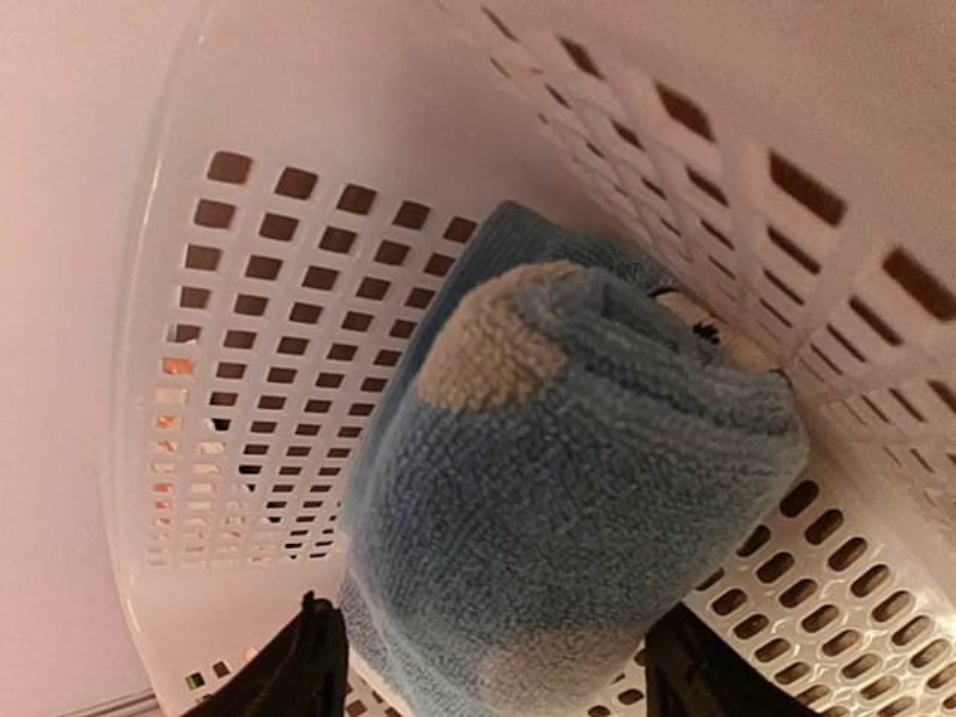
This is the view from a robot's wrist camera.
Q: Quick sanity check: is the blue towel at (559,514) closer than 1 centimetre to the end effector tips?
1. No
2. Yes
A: 1
